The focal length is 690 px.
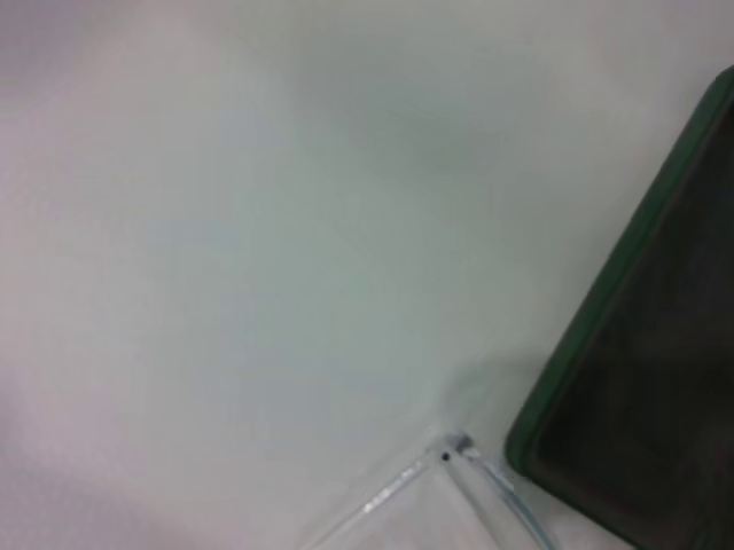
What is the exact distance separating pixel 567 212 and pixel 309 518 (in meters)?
0.13

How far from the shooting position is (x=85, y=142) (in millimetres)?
214

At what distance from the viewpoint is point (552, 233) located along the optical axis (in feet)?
0.79

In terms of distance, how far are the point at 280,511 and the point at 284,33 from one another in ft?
0.50

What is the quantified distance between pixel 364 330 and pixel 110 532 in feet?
0.32

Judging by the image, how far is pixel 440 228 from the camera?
233 mm

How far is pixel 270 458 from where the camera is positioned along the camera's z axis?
0.22 metres

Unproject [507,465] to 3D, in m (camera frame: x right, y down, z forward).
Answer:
(0.043, 0.062, 0.228)

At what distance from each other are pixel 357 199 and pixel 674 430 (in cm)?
12.7

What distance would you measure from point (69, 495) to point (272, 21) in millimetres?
160

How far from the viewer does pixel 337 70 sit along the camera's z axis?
0.23 m

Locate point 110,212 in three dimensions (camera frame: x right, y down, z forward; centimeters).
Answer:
(-8.1, -2.0, 21.5)

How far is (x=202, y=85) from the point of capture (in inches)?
8.71

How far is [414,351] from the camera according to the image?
0.752 ft

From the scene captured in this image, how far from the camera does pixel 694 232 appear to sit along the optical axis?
0.23 metres

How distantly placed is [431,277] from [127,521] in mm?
121

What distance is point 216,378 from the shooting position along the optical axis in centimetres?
21.8

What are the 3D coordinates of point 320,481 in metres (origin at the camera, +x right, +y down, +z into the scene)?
(-0.017, 0.066, 0.222)
